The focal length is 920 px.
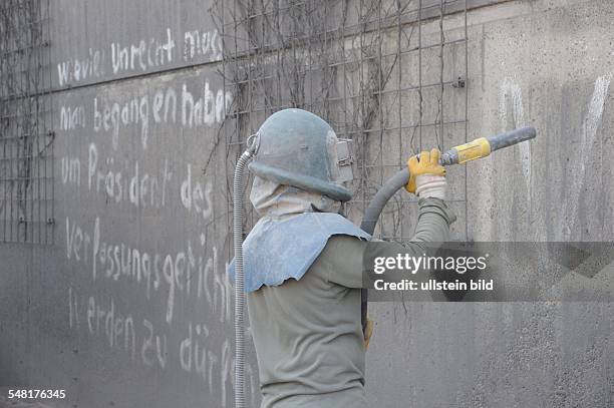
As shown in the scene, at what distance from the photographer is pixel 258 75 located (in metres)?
5.85

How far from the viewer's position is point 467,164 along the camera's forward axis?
457 centimetres

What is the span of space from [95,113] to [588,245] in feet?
15.2

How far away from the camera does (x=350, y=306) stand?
2.95 meters

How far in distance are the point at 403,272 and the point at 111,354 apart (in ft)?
15.9

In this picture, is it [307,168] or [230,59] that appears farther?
[230,59]

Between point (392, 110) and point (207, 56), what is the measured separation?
6.01 ft

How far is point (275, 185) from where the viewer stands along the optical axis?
9.90ft

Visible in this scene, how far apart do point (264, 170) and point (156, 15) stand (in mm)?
4137

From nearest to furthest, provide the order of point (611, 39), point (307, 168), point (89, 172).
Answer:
point (307, 168), point (611, 39), point (89, 172)

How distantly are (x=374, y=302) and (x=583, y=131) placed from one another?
1605 millimetres

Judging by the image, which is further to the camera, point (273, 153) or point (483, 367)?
point (483, 367)

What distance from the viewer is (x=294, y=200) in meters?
3.02

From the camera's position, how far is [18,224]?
838 cm

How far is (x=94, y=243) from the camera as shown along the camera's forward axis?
295 inches

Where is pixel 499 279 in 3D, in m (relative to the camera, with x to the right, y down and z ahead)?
(0.93, 0.36, 4.44)

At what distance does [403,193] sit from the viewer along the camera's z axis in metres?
4.91

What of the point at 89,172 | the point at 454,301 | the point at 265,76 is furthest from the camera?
the point at 89,172

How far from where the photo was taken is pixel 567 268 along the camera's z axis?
414 cm

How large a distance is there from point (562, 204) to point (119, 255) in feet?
13.3

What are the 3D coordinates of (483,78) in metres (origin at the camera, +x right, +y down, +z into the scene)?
(0.86, -0.61, 4.48)

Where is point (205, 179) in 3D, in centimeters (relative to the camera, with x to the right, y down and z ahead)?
(-71, -17, 636)
